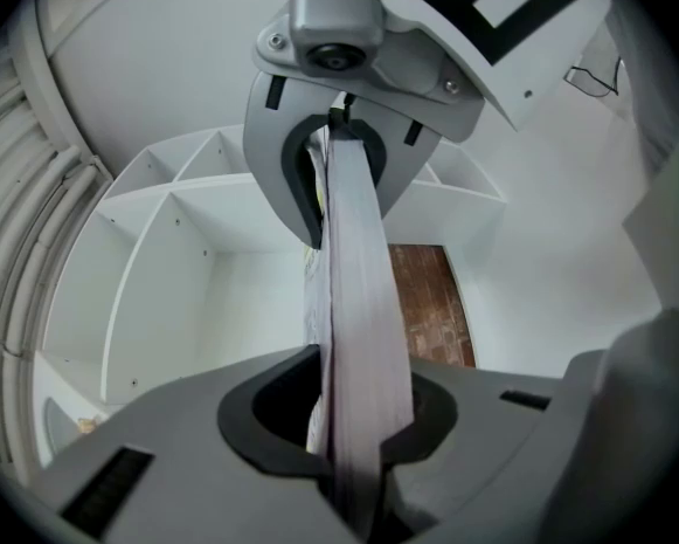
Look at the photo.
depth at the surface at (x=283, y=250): 47.7 cm
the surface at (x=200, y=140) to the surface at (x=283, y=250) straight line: 45.8 cm
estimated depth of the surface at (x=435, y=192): 34.3 cm
